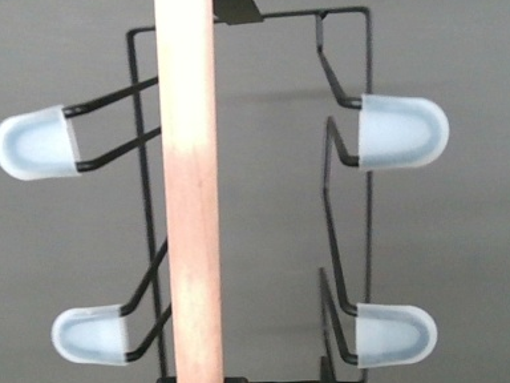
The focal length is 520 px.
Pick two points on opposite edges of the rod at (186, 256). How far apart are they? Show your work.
Physical size: about 1.3 cm
Edges: (168, 257), (217, 255)
Size in the image = sqrt((217 - 168)^2 + (257 - 255)^2) = 49 px
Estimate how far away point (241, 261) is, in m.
0.549
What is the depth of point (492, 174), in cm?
53.1
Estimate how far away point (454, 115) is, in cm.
51.4
